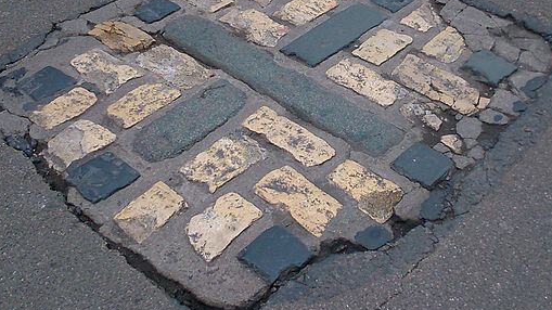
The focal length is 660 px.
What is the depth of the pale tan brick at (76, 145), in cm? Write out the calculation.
Edges: (47, 161), (107, 128)
Actual span ~ 34.7 cm
Apparent span = sqrt((107 - 47)**2 + (161 - 128)**2) = 68 px
Distance = focal length * actual span / apparent span = 660 * 34.7 / 68 = 336.8 cm
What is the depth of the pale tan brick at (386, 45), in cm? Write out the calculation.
Edges: (352, 53), (412, 39)
Actual span ~ 37.0 cm
Apparent span = sqrt((412 - 352)**2 + (53 - 39)**2) = 62 px
Distance = focal length * actual span / apparent span = 660 * 37.0 / 62 = 393.9 cm
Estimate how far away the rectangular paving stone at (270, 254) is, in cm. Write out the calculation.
Edges: (256, 272), (296, 237)
Actual span ~ 22.9 cm
Apparent span = sqrt((296 - 256)**2 + (272 - 237)**2) = 53 px
Distance = focal length * actual span / apparent span = 660 * 22.9 / 53 = 285.2 cm
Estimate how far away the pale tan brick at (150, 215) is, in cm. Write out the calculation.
Edges: (123, 231), (175, 191)
Actual span ~ 30.3 cm
Apparent span = sqrt((175 - 123)**2 + (231 - 191)**2) = 66 px
Distance = focal length * actual span / apparent span = 660 * 30.3 / 66 = 303.0 cm
